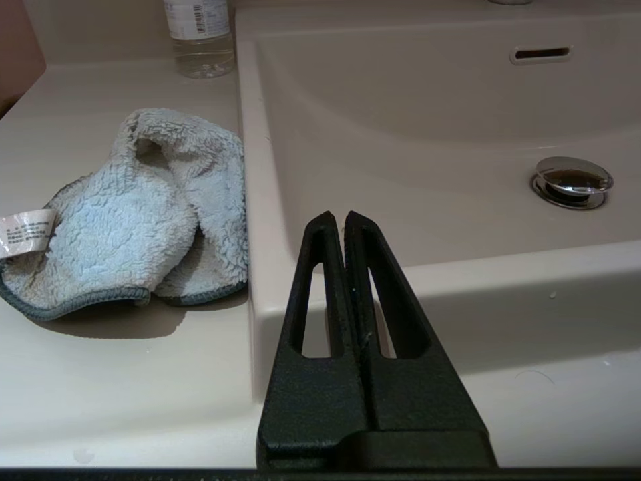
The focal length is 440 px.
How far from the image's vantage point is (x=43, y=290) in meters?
0.200

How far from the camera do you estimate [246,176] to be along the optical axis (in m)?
0.198

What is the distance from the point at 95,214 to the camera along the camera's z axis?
0.199m

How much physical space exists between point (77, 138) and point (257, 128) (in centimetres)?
21.9

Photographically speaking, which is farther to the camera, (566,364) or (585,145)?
(585,145)

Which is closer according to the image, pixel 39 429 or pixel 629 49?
pixel 39 429

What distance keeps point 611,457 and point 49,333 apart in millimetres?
254

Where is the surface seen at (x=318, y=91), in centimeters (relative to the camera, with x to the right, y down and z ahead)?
(-0.3, -14.5, 42.4)

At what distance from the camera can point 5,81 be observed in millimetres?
486

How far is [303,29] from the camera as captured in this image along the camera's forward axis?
0.408 m

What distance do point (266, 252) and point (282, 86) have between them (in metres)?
0.287

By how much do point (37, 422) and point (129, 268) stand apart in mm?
75

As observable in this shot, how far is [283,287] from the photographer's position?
0.154 m

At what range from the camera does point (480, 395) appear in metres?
0.185

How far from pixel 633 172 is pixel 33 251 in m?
0.503

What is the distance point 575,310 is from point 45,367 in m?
0.236

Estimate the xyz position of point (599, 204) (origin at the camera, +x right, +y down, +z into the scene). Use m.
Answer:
(0.244, -0.031, 0.391)

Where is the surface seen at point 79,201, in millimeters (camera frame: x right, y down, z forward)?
(-116, -19, 203)

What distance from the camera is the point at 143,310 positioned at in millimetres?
222

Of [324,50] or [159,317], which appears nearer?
[159,317]

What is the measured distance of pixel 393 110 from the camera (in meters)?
0.443
